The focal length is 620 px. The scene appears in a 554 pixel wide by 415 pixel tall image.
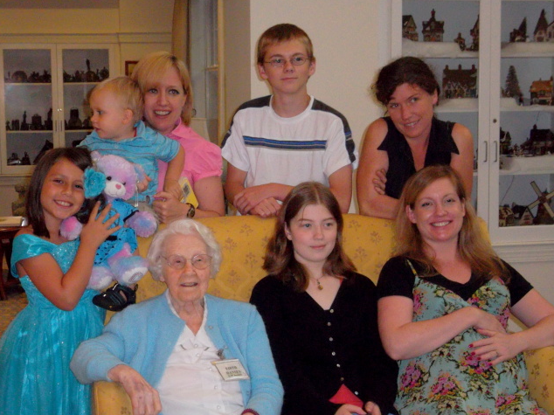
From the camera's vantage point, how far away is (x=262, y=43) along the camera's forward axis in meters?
2.56

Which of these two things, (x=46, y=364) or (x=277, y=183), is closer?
(x=46, y=364)

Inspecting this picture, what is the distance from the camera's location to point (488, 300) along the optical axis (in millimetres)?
2119

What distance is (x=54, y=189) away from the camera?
2.04 meters

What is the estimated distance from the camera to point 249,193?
247cm

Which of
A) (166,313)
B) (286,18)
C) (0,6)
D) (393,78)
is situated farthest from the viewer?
(0,6)

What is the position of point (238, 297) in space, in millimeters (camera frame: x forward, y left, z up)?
(2346, 146, -338)

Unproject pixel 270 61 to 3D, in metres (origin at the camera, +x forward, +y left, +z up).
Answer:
(2.52, 0.03, 0.59)

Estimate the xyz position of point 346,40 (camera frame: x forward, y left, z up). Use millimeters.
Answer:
(3742, -416, 1001)

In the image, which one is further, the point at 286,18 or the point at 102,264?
the point at 286,18

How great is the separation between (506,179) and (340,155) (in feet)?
6.62

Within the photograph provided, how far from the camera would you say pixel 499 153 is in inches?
160

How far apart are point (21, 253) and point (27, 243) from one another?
1.5 inches

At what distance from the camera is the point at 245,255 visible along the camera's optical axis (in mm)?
2389

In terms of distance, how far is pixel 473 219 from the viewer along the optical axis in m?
2.25

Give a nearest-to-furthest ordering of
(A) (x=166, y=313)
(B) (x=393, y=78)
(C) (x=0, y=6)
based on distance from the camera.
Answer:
(A) (x=166, y=313) → (B) (x=393, y=78) → (C) (x=0, y=6)

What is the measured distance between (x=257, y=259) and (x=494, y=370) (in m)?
0.92

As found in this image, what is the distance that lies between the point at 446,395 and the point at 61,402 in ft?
4.05

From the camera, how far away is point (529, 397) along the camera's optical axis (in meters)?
2.05

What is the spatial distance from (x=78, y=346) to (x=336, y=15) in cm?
254

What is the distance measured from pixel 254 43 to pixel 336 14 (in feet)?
1.79

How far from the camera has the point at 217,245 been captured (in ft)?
6.71
